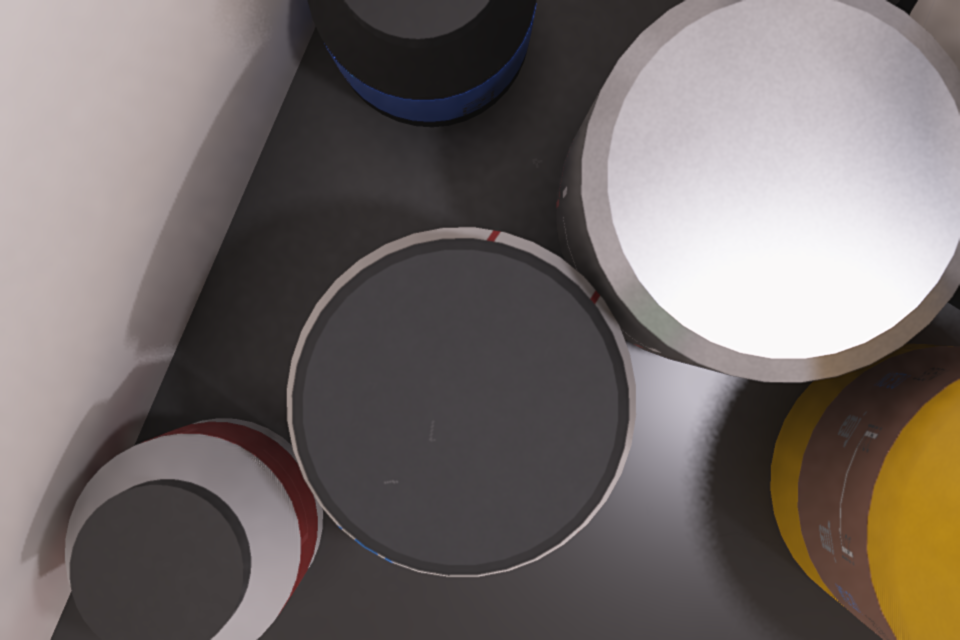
1. When you look at this picture and think about how far things are from the camera, which would you say is nearer, the can at pixel 770,186 or the point at 296,567?
The can at pixel 770,186
2. Please verify whether the lens is less than 200 millimeters from the bottle at pixel 193,535. Reply YES or NO.
NO
3. Which is nearest the camera out of the point at 111,402 and the jar at pixel 461,402?
The jar at pixel 461,402
4. Measure how far the bottle at pixel 193,535 and the point at 803,537 are from each other. I need it in millimeters. A rough figure will do.
126 millimeters
